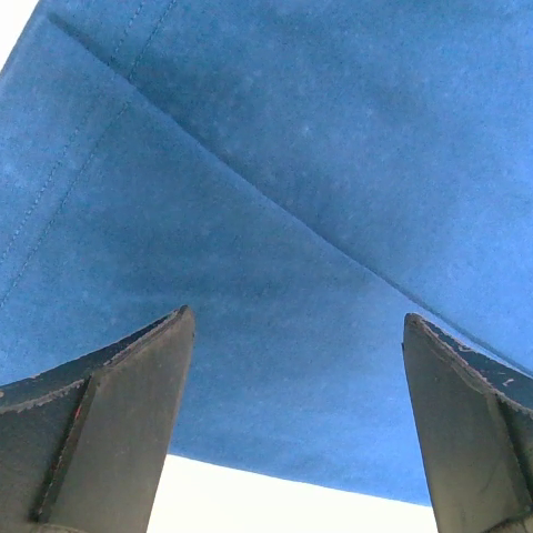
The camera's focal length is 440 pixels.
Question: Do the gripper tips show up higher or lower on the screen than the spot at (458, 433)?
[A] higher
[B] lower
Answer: [A] higher

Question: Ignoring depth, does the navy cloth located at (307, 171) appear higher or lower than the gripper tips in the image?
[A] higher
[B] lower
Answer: [A] higher

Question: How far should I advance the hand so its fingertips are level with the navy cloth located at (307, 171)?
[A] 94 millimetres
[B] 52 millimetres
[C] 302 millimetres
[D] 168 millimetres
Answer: [B] 52 millimetres

